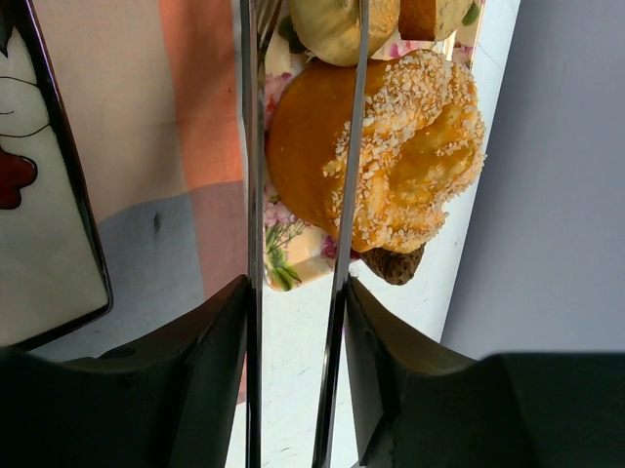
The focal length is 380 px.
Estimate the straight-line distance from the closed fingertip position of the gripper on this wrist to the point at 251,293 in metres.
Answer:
0.02

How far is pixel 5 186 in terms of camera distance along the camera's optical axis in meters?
0.15

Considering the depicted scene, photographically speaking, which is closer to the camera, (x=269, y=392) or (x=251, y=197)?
(x=251, y=197)

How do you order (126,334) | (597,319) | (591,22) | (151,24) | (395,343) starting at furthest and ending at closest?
1. (597,319)
2. (591,22)
3. (126,334)
4. (151,24)
5. (395,343)

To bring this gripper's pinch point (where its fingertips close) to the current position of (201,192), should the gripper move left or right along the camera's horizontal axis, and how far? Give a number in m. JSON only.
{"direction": "left", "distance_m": 0.057}

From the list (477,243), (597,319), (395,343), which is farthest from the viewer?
(477,243)

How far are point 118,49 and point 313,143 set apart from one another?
98 mm

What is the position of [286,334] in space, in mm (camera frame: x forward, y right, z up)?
(329, -23, -82)

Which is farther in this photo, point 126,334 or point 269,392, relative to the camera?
point 269,392

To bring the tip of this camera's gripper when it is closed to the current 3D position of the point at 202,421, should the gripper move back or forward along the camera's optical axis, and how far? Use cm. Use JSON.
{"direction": "back", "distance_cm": 6.8}

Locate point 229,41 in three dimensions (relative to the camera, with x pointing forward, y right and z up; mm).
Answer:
(194, -42, 101)

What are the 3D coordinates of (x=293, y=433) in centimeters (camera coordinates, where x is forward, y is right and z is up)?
(40.6, -2.1, -20.7)

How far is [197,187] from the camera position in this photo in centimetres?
21.5

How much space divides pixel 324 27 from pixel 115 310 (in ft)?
0.62

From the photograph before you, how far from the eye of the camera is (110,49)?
16.2 cm

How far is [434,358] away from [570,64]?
1.377 ft

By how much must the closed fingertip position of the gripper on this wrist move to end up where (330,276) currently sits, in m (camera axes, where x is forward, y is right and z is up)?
(0.187, 0.022, -0.016)

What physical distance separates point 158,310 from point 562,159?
41.4 centimetres

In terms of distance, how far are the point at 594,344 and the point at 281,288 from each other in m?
0.38

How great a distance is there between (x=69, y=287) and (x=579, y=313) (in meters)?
0.49

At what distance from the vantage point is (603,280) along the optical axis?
39.9 cm

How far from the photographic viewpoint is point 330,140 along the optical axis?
0.19m

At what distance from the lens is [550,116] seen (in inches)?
15.57

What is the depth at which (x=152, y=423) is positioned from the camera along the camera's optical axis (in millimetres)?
59

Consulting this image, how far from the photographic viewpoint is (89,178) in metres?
0.18

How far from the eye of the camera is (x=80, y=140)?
0.549ft

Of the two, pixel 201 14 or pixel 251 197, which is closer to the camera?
pixel 201 14
